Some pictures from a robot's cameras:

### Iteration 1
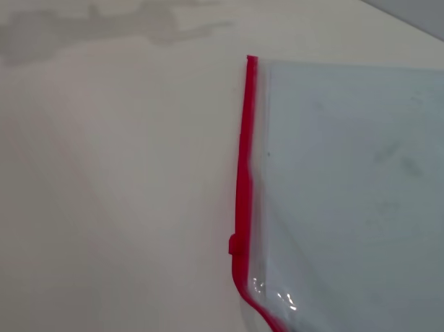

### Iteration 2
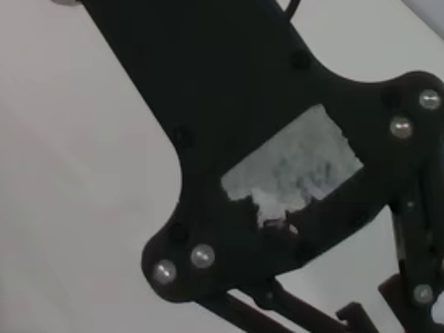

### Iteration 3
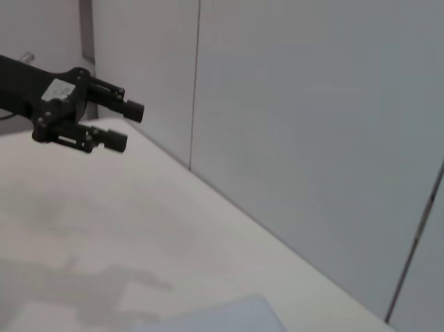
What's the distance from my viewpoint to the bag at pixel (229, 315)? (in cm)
I'd estimate 45.8cm.
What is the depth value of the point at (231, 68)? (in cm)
It's roughly 57.4cm from the lens.
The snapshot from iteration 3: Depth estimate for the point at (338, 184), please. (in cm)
Depth: 48.1cm.
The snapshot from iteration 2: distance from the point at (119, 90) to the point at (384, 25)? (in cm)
Approximately 21.6cm.
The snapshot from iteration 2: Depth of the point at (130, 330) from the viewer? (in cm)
45.7cm, roughly.
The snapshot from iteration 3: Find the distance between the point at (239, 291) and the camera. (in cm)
Approximately 49.2cm.
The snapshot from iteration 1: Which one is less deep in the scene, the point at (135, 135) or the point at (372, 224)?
Going with the point at (372, 224).
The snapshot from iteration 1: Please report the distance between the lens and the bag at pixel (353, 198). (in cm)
27.5cm, roughly.
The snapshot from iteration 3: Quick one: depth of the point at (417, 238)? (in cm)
Roughly 42.3cm from the viewpoint.
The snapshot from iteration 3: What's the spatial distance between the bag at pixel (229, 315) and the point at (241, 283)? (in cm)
Somewhere around 5.1cm.
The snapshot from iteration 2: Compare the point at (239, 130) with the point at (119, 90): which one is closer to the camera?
The point at (239, 130) is closer to the camera.
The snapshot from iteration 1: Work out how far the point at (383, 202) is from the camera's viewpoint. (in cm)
About 27.4cm.
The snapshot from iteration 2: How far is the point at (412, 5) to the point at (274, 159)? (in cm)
That's roughly 50.5cm.
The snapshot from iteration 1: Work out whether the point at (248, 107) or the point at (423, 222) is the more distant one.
Looks like the point at (248, 107).
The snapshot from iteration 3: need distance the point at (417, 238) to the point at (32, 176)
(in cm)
approx 54.5cm
